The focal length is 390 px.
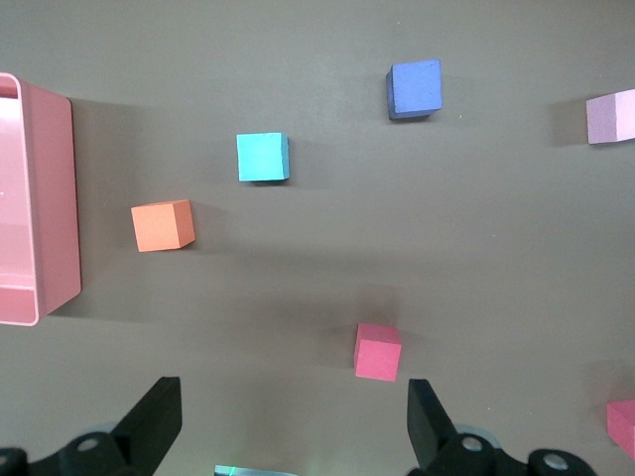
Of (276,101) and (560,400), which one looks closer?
(276,101)

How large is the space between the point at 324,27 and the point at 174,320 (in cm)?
49.4

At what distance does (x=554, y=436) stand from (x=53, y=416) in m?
0.849

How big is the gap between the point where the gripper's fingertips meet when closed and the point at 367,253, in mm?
426

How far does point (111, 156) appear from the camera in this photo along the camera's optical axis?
57.0 centimetres

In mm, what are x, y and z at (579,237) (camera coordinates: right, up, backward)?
(381, 7, -560)

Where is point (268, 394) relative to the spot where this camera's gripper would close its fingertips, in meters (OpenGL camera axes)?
(-0.076, -0.189, -0.470)

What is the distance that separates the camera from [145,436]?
119 millimetres

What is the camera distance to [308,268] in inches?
23.18

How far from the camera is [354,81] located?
533 mm

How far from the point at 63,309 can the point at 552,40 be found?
2.732 ft

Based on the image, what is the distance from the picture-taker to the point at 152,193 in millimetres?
578

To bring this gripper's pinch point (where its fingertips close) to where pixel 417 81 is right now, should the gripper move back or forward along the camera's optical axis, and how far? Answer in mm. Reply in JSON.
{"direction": "forward", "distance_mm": 307}

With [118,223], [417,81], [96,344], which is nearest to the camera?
[417,81]

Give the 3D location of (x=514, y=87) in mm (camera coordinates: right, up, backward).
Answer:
(267, 213, -524)

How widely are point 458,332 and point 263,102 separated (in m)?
0.454

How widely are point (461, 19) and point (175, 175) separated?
1.496 feet

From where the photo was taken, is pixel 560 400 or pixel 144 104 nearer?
pixel 144 104

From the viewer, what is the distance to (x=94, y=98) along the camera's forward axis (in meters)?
0.555

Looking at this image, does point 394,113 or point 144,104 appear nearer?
point 394,113

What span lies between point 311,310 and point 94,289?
1.146 feet

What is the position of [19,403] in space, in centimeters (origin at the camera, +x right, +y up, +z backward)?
(-52.1, -27.9, -66.1)

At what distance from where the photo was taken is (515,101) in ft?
1.732

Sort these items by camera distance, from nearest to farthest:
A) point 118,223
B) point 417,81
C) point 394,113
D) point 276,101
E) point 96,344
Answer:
point 417,81 → point 394,113 → point 276,101 → point 118,223 → point 96,344

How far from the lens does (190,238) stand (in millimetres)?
571

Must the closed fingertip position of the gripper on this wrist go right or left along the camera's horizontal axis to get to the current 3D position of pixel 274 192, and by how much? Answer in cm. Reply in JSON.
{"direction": "left", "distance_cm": 5.8}

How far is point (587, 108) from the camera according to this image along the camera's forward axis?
1.717 ft
